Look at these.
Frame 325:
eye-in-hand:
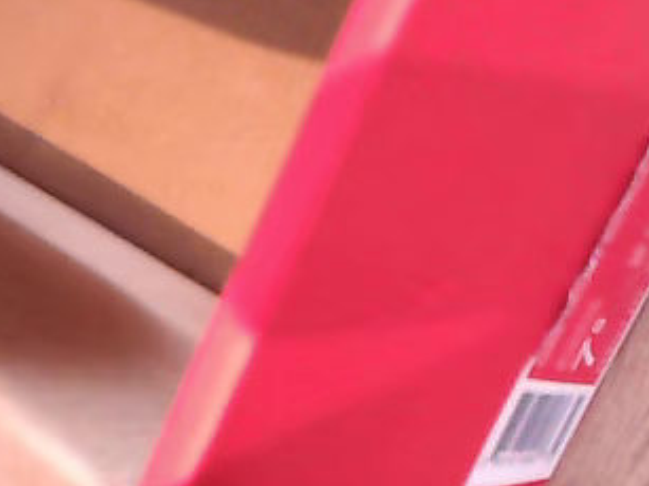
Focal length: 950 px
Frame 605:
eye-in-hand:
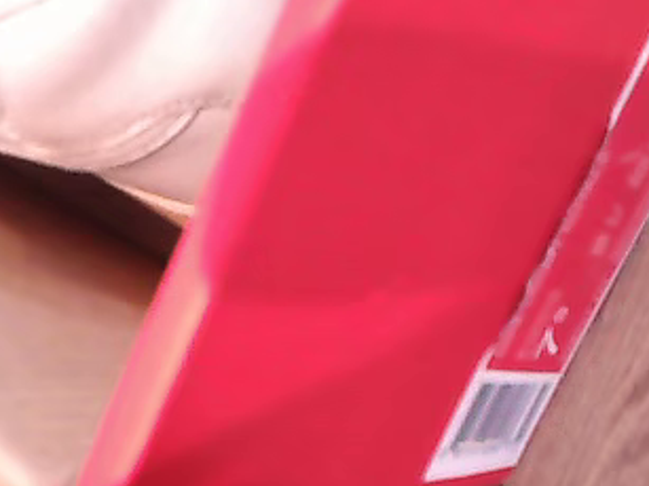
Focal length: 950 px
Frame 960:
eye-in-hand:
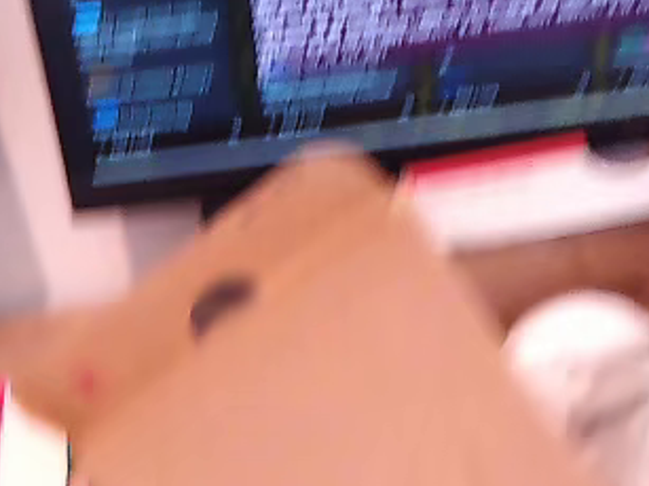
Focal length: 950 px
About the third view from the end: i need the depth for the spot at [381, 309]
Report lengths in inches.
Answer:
3.8 in
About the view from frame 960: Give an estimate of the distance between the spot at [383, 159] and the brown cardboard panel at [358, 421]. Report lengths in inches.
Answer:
6.9 in
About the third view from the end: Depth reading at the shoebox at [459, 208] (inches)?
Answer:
4.0 in
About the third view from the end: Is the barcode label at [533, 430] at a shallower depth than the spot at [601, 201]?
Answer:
no
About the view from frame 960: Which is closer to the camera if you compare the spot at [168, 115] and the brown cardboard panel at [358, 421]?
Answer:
the brown cardboard panel at [358, 421]
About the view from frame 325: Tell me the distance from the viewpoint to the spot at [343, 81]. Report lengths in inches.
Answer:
3.2 in
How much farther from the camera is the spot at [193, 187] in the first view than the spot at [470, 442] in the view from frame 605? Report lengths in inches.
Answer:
3.5 in
